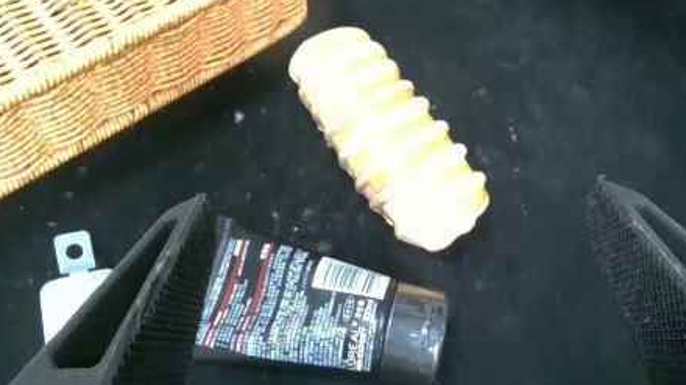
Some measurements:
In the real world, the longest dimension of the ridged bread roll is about 143 mm.
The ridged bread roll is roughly 62 mm across.
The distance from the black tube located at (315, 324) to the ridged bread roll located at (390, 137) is 110 mm.
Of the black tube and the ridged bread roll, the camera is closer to the black tube.
